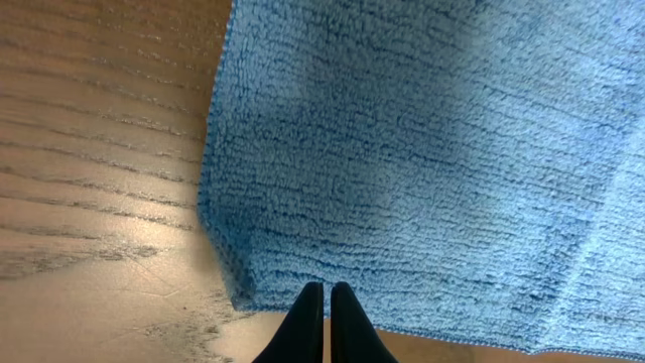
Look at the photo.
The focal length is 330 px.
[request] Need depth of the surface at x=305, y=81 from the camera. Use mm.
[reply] 104 mm.
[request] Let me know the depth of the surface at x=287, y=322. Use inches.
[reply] Looks like 2.7 in.
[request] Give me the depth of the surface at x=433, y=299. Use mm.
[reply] I'd estimate 133 mm.
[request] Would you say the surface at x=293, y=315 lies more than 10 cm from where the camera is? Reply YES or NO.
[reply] NO
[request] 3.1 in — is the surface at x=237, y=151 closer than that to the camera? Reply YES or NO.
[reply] NO
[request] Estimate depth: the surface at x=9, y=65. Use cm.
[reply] Somewhere near 8.9 cm.
